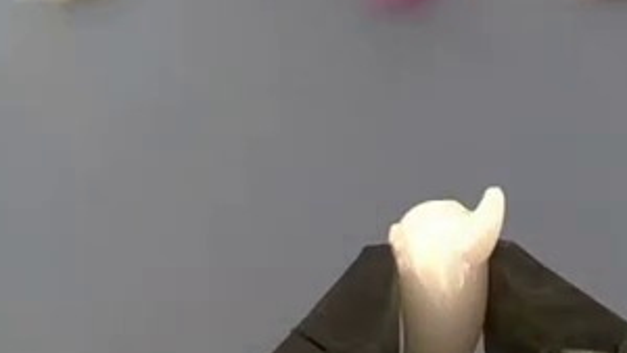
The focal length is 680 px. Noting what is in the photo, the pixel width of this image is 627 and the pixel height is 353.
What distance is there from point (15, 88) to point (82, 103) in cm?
3.5

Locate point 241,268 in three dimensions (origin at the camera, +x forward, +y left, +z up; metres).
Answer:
(0.203, 0.021, -0.027)

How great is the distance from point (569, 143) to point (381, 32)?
0.070m

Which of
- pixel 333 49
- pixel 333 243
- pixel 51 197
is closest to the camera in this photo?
pixel 333 243

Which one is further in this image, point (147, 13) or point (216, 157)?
point (147, 13)

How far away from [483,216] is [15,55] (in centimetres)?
23.1

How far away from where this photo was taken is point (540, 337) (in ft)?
0.250

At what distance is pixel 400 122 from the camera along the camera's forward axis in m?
0.201

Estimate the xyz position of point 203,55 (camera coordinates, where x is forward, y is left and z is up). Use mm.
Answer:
(239, 37, 42)

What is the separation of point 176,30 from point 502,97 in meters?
0.121

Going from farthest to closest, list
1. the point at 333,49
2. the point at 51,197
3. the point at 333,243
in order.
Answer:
1. the point at 51,197
2. the point at 333,49
3. the point at 333,243

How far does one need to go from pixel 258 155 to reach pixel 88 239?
6.3 cm

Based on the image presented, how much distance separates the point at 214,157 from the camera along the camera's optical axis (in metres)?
0.221

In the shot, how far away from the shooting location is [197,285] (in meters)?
0.207

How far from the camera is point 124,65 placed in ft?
0.825

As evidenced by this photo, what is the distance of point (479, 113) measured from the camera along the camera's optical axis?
0.193m

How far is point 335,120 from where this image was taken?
210 mm

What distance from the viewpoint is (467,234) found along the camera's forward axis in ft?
0.314

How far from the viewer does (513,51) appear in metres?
0.196

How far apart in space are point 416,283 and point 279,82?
0.138 metres

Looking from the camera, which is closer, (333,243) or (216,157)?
(333,243)

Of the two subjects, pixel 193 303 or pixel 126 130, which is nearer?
pixel 193 303

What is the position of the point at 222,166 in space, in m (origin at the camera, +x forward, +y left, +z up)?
(0.219, 0.028, 0.003)
